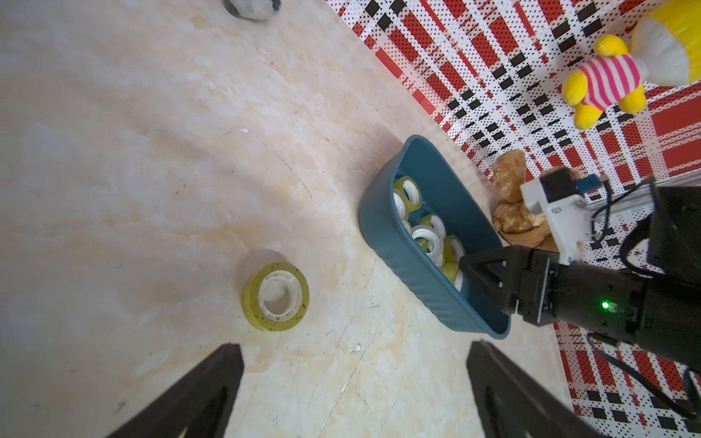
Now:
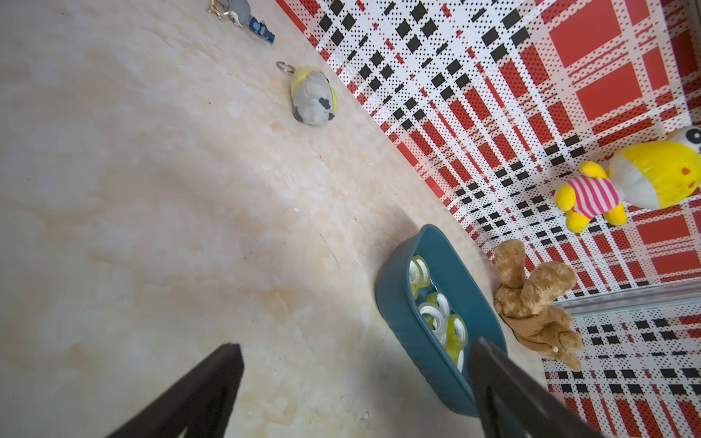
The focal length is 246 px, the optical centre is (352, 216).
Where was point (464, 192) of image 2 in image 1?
[458, 103]
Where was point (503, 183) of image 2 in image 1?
[501, 85]
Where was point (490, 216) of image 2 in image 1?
[487, 129]
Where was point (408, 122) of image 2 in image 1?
[385, 18]
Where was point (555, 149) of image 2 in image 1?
[565, 28]
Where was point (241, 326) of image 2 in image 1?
[184, 273]
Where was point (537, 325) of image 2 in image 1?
[538, 236]
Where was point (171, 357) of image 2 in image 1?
[82, 321]
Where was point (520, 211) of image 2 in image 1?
[521, 118]
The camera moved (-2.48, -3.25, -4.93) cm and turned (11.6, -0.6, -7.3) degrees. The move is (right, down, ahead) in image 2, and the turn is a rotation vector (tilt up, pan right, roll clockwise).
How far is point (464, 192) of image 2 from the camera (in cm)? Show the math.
Match in image 1: (458, 103)
Lens distortion: small, but non-square pixels can throw off triangulation
Depth by eye ≈ 64.7 cm
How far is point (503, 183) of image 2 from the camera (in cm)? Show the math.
Match in image 1: (501, 85)
Lens distortion: small, but non-square pixels can throw off triangulation
Depth by eye ≈ 60.2 cm
